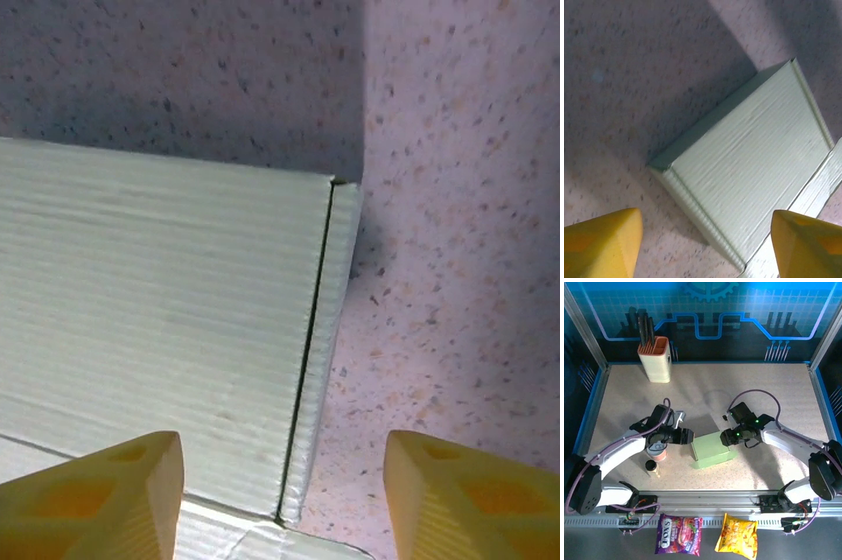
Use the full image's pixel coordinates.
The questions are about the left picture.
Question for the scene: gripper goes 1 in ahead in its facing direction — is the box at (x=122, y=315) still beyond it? Yes
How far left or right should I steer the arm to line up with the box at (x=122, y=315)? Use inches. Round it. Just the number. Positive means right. -2
